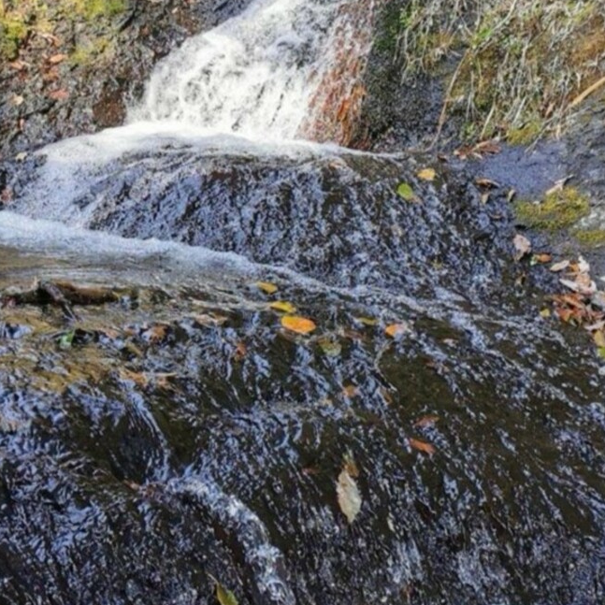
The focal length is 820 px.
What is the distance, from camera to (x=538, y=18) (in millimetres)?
6261

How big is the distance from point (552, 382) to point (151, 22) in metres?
5.20

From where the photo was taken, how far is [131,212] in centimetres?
520

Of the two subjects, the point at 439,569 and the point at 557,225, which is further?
the point at 557,225

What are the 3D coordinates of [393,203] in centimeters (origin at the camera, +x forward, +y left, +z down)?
(522, -57, -62)

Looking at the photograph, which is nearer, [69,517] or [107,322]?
[69,517]

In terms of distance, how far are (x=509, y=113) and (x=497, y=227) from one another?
116cm

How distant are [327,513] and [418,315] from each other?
5.42ft

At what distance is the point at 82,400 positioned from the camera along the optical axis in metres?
2.60

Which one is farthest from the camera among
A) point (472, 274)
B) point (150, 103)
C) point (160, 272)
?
point (150, 103)

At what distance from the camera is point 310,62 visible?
7.09 metres

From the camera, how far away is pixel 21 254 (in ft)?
14.6

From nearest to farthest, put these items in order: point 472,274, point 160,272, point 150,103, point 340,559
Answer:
point 340,559 < point 160,272 < point 472,274 < point 150,103

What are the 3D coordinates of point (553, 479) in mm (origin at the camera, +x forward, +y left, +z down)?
(3263, -1003, 709)

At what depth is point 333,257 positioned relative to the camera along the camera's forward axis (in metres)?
4.83

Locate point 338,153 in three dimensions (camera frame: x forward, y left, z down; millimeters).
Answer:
(5886, -256, -1041)

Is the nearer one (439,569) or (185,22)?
(439,569)

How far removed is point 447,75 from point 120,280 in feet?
11.8

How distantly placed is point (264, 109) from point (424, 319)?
3411mm

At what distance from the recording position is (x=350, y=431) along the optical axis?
10.0 ft

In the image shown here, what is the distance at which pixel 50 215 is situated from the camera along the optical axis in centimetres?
548

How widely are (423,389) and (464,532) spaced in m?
0.69

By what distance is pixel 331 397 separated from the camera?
322 centimetres
